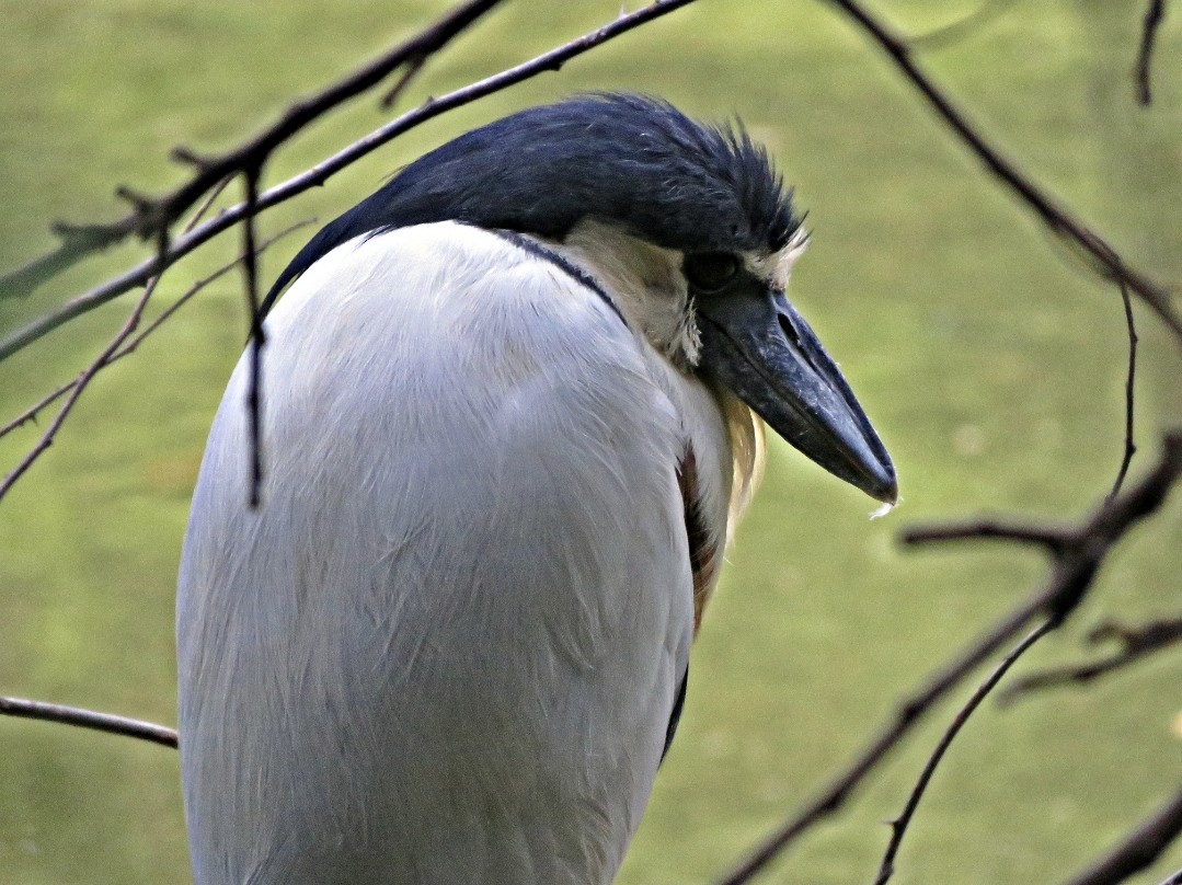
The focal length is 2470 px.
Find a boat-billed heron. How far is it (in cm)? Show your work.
Location: (491, 503)
Endpoints: (289, 881), (691, 124)
Size in the image = sqrt((691 - 289)^2 + (881 - 124)^2) = 857 px
True size: about 28.1 cm
Distance = focal length * true size / size in the image = 2470 * 28.1 / 857 = 81.0 cm
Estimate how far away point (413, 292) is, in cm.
81.2
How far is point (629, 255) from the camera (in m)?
0.88
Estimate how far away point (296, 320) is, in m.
0.82
